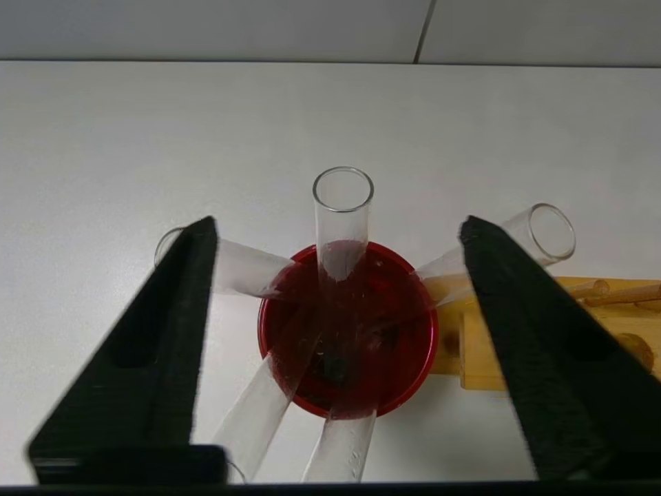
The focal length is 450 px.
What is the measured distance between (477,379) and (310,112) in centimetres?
22.0

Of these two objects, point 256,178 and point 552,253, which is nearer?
point 552,253

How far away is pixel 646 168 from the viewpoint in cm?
31.8

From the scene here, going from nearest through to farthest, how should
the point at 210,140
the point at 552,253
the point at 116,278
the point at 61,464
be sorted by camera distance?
the point at 61,464, the point at 552,253, the point at 116,278, the point at 210,140

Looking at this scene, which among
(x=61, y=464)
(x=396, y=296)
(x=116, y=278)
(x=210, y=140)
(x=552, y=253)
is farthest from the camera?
(x=210, y=140)

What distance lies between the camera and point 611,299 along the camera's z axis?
0.244 m

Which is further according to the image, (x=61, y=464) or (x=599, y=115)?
(x=599, y=115)

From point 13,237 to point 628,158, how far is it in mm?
445

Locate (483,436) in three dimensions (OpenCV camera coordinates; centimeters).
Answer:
(9.4, 11.7, 28.1)

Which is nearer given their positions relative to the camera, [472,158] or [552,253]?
[552,253]

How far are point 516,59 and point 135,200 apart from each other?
0.974ft

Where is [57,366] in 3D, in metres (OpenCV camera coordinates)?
(-0.186, 0.081, 0.291)

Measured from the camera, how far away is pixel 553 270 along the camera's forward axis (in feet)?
0.991

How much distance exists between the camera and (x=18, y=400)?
287 mm

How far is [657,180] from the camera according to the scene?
316mm

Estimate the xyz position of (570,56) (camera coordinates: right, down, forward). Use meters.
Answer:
(0.172, -0.138, 0.326)

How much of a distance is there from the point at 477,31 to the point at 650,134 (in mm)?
145

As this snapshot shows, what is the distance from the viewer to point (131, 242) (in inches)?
12.19

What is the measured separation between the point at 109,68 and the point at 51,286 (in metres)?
0.175

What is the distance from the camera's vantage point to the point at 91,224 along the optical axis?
0.313 m

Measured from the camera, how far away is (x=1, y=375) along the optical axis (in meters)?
0.290

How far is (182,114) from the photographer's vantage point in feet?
1.086

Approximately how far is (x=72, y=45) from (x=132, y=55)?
0.044 meters
